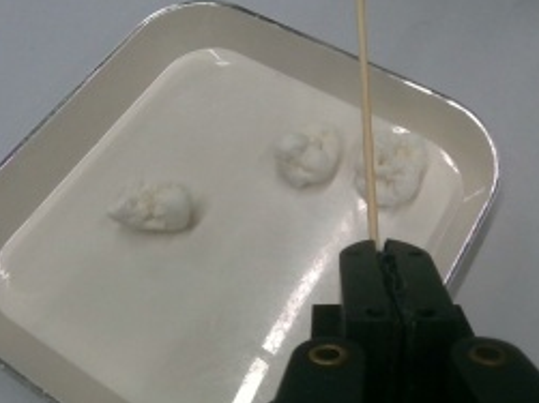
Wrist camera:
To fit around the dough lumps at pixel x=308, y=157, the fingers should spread 0.9 in.
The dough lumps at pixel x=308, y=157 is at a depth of 6.4 in.
